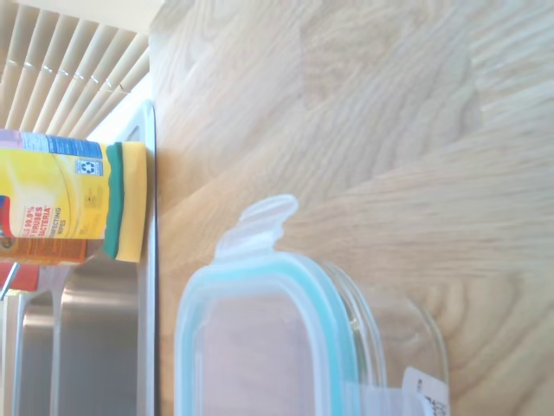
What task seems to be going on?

No clear task is visible, but it may involve the food container or cleaning items by the sink.

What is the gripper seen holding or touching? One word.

Nothing

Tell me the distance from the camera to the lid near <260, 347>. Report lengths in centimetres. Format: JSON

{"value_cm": 28.8}

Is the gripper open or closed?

Can't tell, it's not visible

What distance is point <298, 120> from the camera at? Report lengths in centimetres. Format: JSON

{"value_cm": 28.5}

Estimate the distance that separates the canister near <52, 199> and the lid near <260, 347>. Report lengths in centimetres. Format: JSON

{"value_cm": 30.9}

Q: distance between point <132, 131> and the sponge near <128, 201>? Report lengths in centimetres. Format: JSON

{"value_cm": 10.4}

